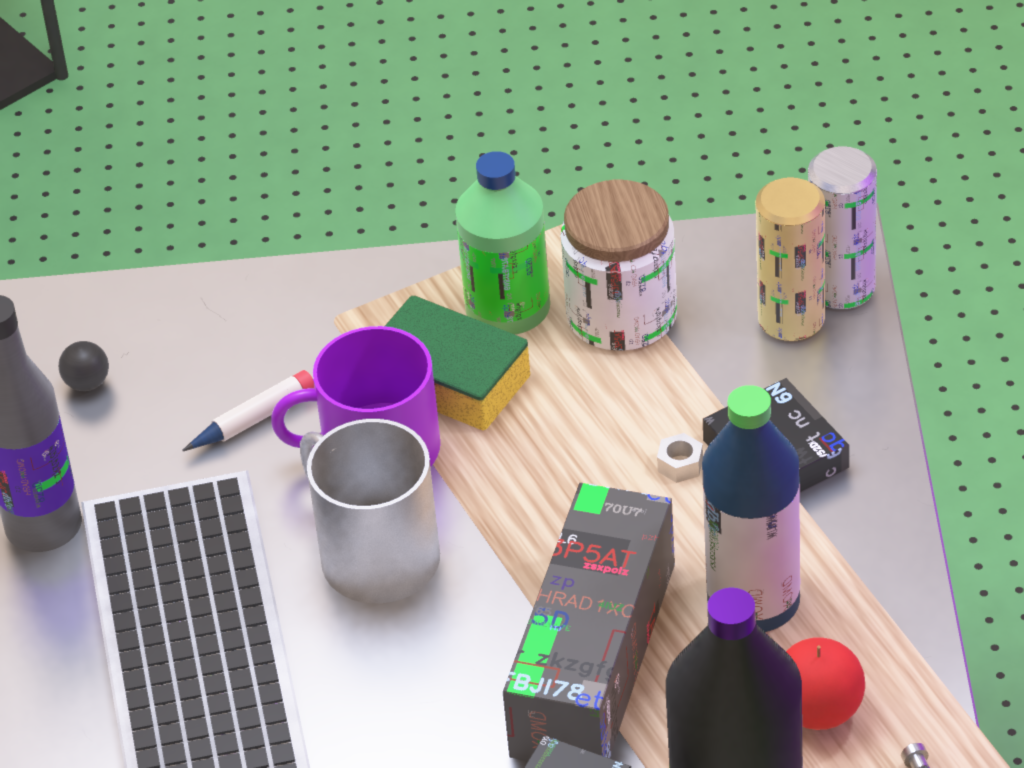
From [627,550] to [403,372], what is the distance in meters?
0.28

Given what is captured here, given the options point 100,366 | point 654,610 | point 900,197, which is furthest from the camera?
point 900,197

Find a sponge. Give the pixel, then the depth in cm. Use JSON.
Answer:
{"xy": [466, 360], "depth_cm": 284.5}

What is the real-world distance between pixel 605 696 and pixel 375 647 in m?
0.22

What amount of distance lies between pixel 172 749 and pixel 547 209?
55.42 inches

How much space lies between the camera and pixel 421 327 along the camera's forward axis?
2.87 meters

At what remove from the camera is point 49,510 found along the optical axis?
9.053 ft

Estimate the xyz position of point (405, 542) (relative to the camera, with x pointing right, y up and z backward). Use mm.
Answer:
(-78, -116, -2693)

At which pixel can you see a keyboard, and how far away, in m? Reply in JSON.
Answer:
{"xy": [193, 628], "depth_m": 2.703}

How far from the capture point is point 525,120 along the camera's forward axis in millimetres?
4030

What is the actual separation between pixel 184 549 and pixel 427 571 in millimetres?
186

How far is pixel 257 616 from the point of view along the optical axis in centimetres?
270.7

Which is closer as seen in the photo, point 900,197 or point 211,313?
point 211,313

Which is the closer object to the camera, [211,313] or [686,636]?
[686,636]

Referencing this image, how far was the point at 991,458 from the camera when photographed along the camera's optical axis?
363.9 centimetres

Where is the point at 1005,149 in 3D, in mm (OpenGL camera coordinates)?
(532, 253, -3950)

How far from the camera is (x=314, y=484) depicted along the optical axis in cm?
267.6

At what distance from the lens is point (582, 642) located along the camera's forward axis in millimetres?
2594

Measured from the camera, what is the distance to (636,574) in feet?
8.64
